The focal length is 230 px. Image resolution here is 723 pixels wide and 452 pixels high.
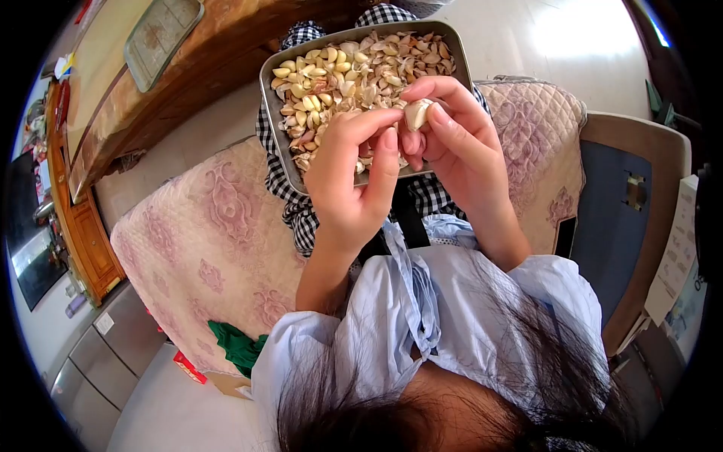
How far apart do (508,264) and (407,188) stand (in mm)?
181

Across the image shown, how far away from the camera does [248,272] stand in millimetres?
515

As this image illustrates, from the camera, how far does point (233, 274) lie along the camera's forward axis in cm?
52.2

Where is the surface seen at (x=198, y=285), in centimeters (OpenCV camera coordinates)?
(-48.4, 18.6, 55.2)

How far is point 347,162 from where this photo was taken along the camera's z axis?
123mm

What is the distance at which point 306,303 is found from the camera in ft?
0.963

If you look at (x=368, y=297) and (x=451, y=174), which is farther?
(x=368, y=297)

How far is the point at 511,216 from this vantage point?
0.178m

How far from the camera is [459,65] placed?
0.744 feet

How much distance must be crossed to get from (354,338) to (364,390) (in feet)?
0.165

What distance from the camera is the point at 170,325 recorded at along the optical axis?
67.0 centimetres

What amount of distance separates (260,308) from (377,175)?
1.842 ft

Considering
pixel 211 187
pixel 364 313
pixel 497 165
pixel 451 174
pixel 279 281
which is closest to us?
pixel 497 165

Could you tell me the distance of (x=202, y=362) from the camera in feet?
2.540

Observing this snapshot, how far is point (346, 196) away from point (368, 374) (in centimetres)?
14.2

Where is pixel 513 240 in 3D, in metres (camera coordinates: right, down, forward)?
(0.165, 0.019, 0.211)

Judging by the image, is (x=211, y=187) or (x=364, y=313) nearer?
(x=364, y=313)

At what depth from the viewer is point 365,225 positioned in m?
0.159

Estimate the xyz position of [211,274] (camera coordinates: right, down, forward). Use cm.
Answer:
(-40.6, 14.0, 52.7)

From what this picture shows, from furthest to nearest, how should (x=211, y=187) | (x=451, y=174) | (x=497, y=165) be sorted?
1. (x=211, y=187)
2. (x=451, y=174)
3. (x=497, y=165)

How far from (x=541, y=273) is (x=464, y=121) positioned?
0.552 ft

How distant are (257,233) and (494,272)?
453 millimetres

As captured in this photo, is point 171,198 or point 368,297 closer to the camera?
point 368,297
